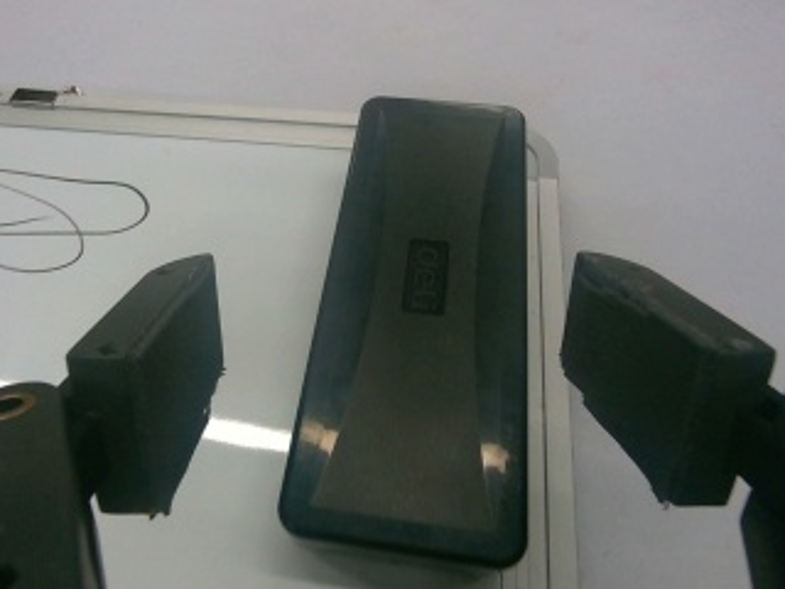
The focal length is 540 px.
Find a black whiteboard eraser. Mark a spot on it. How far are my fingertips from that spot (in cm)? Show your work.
Where the fingertips would meet: pixel (397, 325), depth ≈ 11.2 cm
Black whiteboard eraser: pixel (403, 479), depth ≈ 11.0 cm
Forward = object depth - fingertip depth = 11.0 - 11.2 = -0.2 cm
Right of the fingertips ≈ 0.1 cm
Down from the fingertips ≈ 3.2 cm
Straight-line distance = √(forward² + right² + down²) = √((-0.2)² + 0.1² + 3.2²) = 3.2 cm
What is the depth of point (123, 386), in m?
0.069
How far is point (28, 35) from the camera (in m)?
0.253
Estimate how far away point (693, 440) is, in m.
0.072
